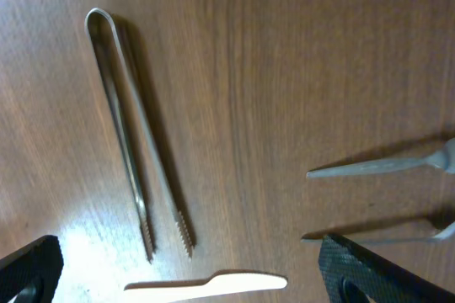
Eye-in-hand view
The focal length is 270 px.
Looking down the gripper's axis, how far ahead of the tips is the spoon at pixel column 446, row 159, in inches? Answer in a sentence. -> Looking down the gripper's axis, the fingertips are behind the spoon at pixel column 446, row 159 by 4.9 inches.
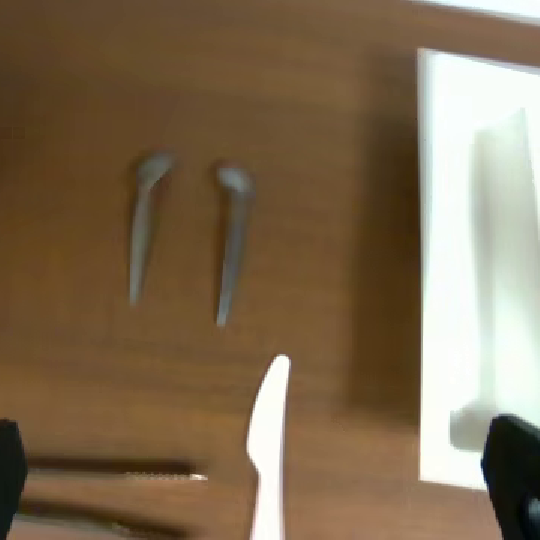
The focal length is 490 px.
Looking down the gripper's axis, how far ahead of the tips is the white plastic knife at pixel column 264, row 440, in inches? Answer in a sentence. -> Looking down the gripper's axis, the fingertips are behind the white plastic knife at pixel column 264, row 440 by 7.1 inches.
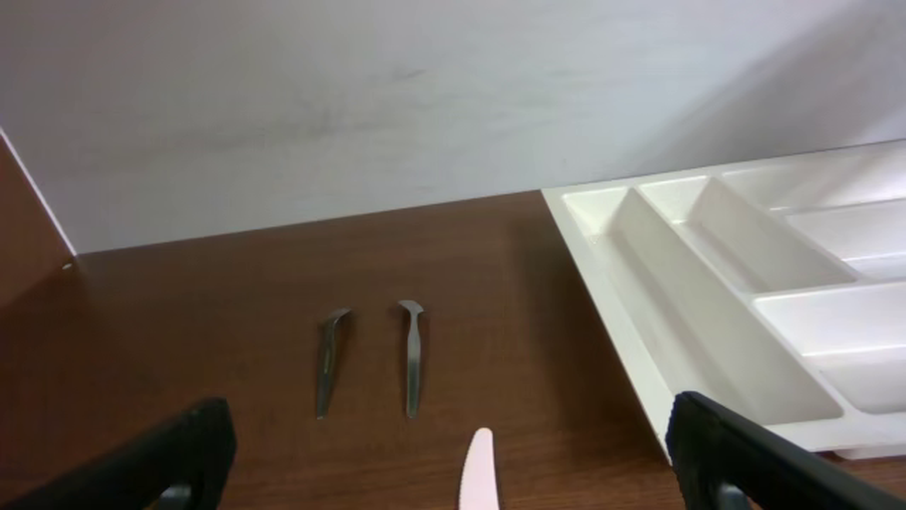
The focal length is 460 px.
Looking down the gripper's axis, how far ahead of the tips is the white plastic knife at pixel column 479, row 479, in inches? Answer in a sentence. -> Looking down the gripper's axis, the fingertips are behind the white plastic knife at pixel column 479, row 479 by 4.4 inches.
